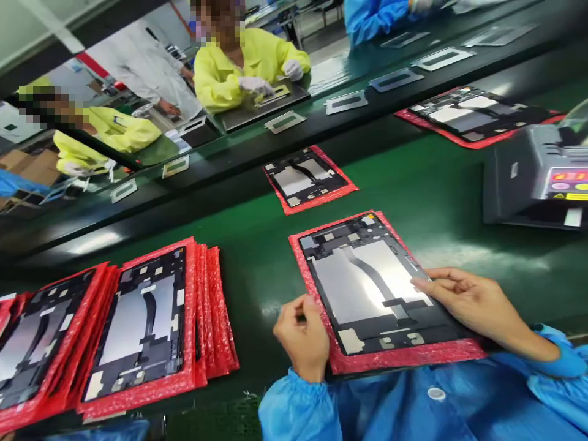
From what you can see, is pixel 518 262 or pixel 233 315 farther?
pixel 233 315

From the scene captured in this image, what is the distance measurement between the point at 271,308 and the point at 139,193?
99.1 centimetres

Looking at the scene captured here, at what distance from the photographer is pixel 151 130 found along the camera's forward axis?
961 millimetres

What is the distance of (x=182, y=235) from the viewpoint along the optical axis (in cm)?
52.8

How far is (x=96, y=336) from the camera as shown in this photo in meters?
0.323

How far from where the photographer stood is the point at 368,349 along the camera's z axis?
25.7 centimetres

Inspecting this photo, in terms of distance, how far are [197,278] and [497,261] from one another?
1.625 feet

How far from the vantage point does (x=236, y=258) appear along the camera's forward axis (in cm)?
43.4

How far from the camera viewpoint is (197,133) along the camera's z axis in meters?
0.789

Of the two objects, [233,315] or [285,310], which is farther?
[233,315]

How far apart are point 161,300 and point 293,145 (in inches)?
25.12

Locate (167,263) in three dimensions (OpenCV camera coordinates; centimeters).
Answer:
(-25.0, 11.3, 37.0)

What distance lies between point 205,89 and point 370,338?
120.8 cm

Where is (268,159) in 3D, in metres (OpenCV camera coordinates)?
(-0.087, -0.268, 0.636)

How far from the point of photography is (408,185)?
415 millimetres

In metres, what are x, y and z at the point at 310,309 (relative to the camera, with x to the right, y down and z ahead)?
(0.024, 0.175, 0.285)

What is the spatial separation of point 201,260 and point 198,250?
29 millimetres

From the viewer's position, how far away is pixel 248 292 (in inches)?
15.44

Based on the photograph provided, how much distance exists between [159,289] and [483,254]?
0.548 m

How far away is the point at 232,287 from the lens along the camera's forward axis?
403mm
